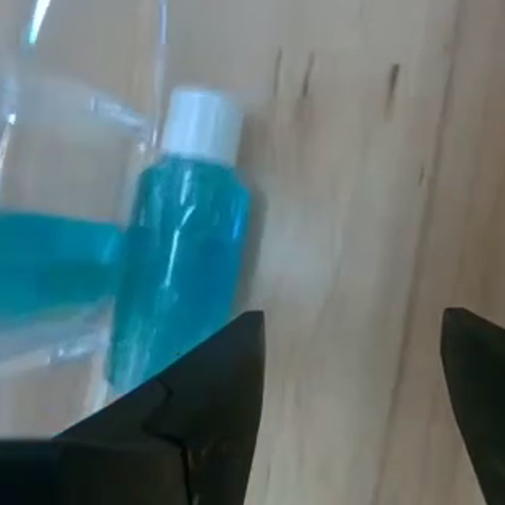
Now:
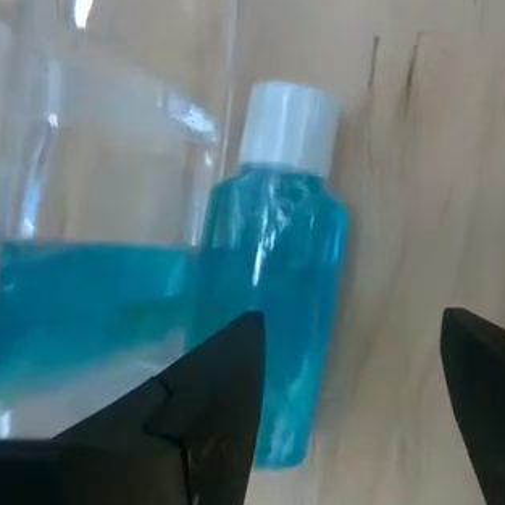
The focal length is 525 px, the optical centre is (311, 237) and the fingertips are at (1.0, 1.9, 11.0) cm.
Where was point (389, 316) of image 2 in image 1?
[286, 283]
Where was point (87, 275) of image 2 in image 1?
[25, 233]
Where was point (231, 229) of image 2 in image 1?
[153, 208]
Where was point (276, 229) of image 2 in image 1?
[191, 210]
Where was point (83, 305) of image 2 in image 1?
[20, 256]
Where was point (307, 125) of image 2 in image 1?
[217, 123]
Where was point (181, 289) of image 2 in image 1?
[113, 258]
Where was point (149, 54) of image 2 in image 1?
[90, 64]
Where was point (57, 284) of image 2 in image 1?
out of view
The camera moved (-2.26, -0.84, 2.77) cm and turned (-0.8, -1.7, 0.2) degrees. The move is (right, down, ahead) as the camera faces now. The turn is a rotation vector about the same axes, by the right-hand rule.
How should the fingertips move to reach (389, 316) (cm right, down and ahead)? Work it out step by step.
In image 1: (286, 283)
Lens distortion: small
With the camera's turn undone = (286, 283) rotated by (0.8, 1.7, -0.2) degrees = (302, 276)
Parallax in x = 302 - 389 = -87 px
Pixels from centre = 302 - 311 = -9 px
Depth = (focal length * move right - pixels from centre * move ahead) / parallax = (525 * (-2.26) - (-9) * 2.77) / (-87) = (-1186.5 - (-24.93)) / (-87) = -1161.57 / (-87) = 13.4 cm
Right of the camera = (x - centre x) * depth / focal length = (389 - 311) * 13.4 / 525 = 2.0 cm
Down from the camera = (y - centre y) * depth / focal length = (316 - 237) * 13.4 / 525 = 2.0 cm
Offset = (right, down, depth) - fingertips = (2.0, 2.0, 13.4) - (1.0, 1.9, 11.0) = (1.0, 0.1, 2.4) cm
Between the fingers? no
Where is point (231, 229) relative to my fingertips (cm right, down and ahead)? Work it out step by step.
In image 1: (153, 208)
Lens distortion: small
With the camera's turn undone = (153, 208) rotated by (0.8, 1.7, -0.2) degrees = (170, 201)
Parallax in x = 170 - 231 = -61 px
Pixels from centre = 170 - 311 = -141 px
Depth = (focal length * move right - pixels from centre * move ahead) / parallax = (525 * (-2.26) - (-141) * 2.77) / (-61) = (-1186.5 - (-390.57)) / (-61) = -795.93 / (-61) = 13.0 cm
Right of the camera = (x - centre x) * depth / focal length = (231 - 311) * 13.0 / 525 = -2.0 cm
Down from the camera = (y - centre y) * depth / focal length = (229 - 237) * 13.0 / 525 = -0.2 cm
Offset = (right, down, depth) - fingertips = (-2.0, -0.2, 13.0) - (1.0, 1.9, 11.0) = (-3.0, -2.1, 2.0) cm
Between the fingers? no
